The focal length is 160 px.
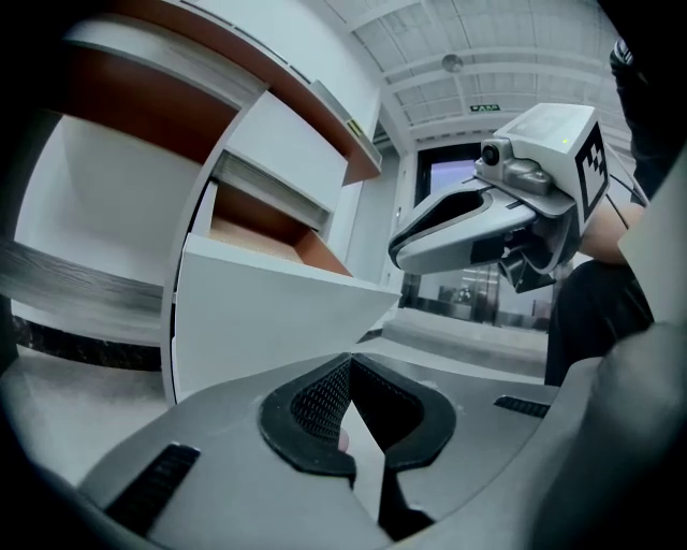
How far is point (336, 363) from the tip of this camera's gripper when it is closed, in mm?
23

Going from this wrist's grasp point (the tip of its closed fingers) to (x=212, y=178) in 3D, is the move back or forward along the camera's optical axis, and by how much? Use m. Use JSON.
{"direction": "forward", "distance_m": 0.042}

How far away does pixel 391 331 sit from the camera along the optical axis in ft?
4.97

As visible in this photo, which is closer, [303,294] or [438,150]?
[303,294]

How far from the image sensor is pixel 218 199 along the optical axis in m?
0.19

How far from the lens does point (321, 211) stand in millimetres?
285

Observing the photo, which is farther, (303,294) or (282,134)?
(282,134)

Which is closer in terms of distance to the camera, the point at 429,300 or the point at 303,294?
the point at 303,294

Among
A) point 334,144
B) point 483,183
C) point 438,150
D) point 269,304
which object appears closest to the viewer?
point 269,304

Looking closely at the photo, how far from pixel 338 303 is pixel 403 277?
1.74m

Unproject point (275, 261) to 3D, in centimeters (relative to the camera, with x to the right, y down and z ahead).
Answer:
(-3.0, -0.5, 6.4)

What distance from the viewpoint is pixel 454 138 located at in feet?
5.38

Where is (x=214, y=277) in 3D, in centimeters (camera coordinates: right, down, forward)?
(-4.6, 0.1, 4.7)

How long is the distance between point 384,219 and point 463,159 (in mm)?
1429

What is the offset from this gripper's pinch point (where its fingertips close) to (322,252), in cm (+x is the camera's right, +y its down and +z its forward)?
(-4.9, -8.9, 15.5)

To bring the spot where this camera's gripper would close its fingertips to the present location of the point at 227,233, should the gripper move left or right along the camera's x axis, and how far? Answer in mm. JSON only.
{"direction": "left", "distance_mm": 181}

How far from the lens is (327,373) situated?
0.261ft

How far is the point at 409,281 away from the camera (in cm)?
182.6

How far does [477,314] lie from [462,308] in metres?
0.17

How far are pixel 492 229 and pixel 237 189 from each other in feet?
0.91

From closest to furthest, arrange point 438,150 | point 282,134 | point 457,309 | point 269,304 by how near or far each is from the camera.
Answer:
1. point 269,304
2. point 282,134
3. point 457,309
4. point 438,150

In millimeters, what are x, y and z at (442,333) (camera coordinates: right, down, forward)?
(869, 540, 1303)

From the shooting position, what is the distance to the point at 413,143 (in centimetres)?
183.8

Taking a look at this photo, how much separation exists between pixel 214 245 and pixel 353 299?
0.09 metres

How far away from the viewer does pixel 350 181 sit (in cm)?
39.9

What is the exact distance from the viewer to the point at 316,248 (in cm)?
27.5

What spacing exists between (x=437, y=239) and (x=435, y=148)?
2784 mm
